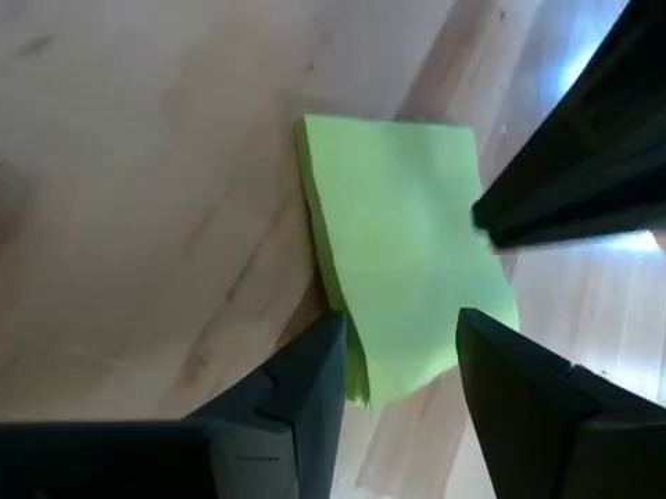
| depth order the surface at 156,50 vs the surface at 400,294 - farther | the surface at 400,294 |
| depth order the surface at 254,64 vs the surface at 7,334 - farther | the surface at 254,64 |
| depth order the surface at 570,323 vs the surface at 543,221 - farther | the surface at 570,323 |
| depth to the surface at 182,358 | 3.7 inches |
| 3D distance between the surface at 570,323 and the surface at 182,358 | 7.6 inches |
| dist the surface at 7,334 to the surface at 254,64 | 2.9 inches |
